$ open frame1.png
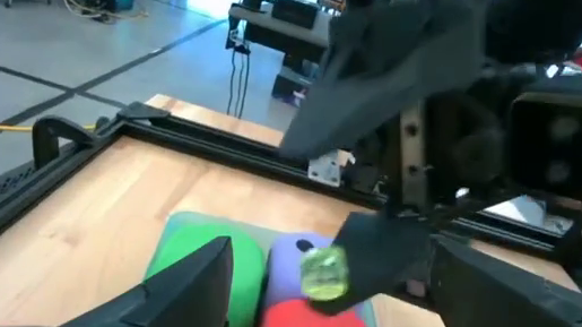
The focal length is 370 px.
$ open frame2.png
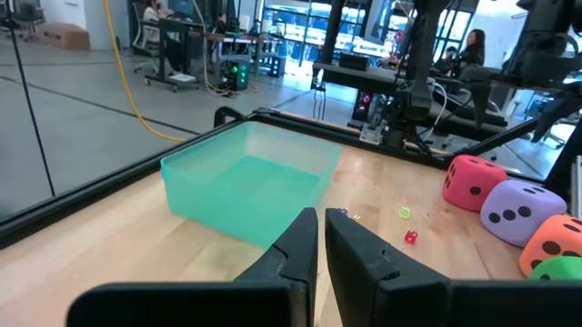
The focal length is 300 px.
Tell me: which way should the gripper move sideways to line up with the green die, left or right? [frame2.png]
right
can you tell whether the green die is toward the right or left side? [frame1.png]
left
